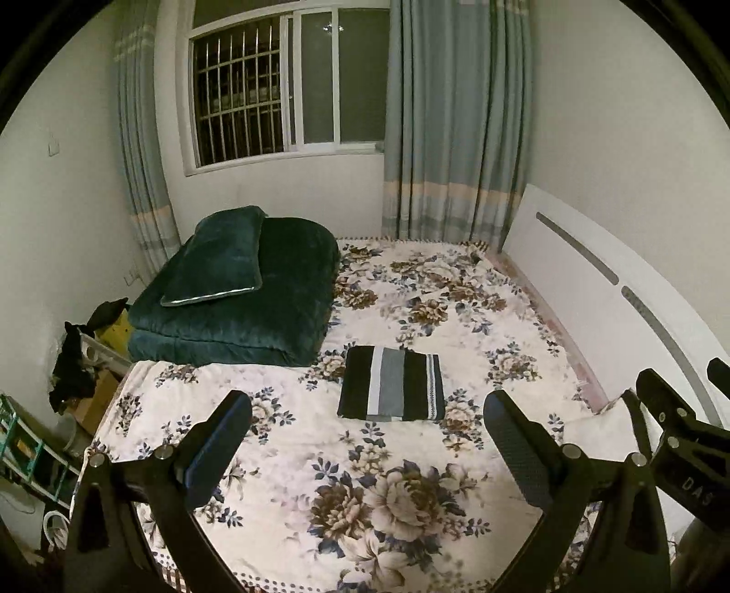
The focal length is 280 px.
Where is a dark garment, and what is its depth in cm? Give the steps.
Pixel: (386, 383)
Edges: (343, 380), (442, 390)
Size in pixels = sqrt((442 - 343)^2 + (390 - 380)^2) = 100 px
True size ≈ 29.3 cm
Distance = focal length * true size / size in pixels = 280 * 29.3 / 100 = 82.0 cm
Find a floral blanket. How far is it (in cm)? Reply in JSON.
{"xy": [323, 501], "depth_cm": 53.8}
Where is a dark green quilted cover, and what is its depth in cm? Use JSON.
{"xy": [277, 324], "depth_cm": 84.8}
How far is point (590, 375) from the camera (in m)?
0.813
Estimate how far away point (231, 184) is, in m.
1.553
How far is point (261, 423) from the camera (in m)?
0.704
